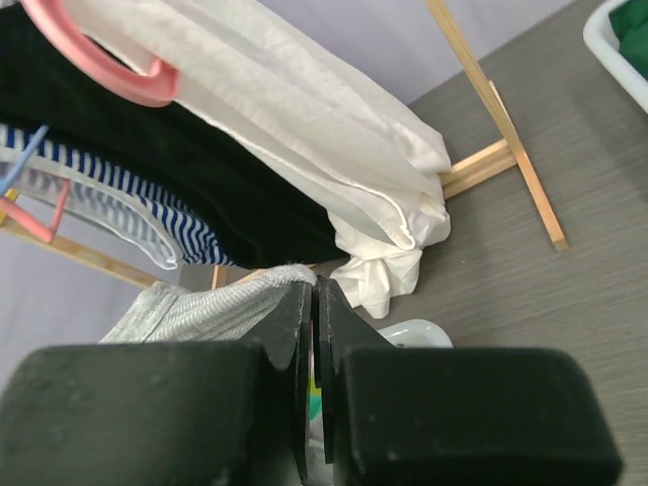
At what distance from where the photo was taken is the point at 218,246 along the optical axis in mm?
397

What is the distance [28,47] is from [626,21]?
508mm

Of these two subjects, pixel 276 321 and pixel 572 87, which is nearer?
pixel 276 321

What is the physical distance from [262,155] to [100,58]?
0.372 feet

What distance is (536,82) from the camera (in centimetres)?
52.0

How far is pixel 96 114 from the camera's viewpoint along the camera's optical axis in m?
0.319

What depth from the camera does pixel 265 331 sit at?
9.2cm

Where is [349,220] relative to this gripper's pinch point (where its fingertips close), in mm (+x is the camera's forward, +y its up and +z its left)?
(206, 38, -25)

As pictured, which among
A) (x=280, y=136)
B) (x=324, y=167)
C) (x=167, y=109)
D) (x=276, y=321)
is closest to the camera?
(x=276, y=321)

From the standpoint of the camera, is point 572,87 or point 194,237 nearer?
point 194,237

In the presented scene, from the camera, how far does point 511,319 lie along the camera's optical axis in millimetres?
407

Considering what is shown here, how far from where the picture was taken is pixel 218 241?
39.0cm

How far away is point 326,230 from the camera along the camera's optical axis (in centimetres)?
50.0

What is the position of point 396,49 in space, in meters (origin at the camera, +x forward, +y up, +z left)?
(0.596, 0.293, -0.107)

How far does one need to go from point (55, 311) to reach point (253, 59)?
0.761 meters

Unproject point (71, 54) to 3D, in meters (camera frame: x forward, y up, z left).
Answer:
(0.175, 0.084, 0.113)

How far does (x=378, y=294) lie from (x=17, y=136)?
0.380m

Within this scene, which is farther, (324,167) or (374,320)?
(374,320)

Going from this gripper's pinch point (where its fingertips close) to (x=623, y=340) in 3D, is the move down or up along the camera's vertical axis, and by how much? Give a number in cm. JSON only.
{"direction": "down", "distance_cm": 6.7}

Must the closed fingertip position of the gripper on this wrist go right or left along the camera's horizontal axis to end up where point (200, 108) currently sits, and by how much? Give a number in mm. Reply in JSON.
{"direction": "left", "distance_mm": 74}

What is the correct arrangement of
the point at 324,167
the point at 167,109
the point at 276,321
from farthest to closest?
the point at 167,109
the point at 324,167
the point at 276,321

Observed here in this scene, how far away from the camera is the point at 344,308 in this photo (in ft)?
0.356

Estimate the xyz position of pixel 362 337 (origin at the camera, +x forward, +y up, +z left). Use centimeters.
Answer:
(8.8, -2.1, -0.8)

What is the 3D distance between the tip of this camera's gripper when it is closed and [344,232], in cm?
34.7

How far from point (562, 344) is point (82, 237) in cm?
93.5

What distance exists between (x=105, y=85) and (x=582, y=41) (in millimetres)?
565

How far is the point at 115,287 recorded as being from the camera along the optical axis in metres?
0.905
